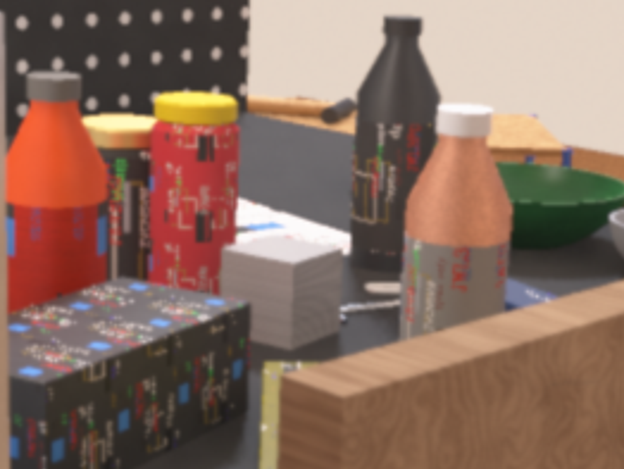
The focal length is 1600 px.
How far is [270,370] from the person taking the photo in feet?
2.801

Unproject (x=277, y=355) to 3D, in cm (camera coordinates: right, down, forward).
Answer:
(-2.2, 7.7, 100.9)

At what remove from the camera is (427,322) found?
879 millimetres

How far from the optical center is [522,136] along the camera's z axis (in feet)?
7.732

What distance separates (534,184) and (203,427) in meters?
0.638

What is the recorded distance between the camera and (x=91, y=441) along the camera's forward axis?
2.545 feet

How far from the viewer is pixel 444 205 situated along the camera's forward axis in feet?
2.833

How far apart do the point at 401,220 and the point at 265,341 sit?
0.226 m

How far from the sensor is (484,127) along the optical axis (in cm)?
86.8

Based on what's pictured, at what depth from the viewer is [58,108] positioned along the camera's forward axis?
92.1 cm

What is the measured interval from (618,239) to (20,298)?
510 mm

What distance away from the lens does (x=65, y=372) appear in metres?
0.753

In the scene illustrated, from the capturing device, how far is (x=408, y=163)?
3.971 ft

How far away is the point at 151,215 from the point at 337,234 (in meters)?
0.275

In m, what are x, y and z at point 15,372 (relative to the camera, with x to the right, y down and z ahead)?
(-0.139, 0.065, 0.751)

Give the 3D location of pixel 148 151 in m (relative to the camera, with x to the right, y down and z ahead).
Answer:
(-0.114, -0.058, 1.123)
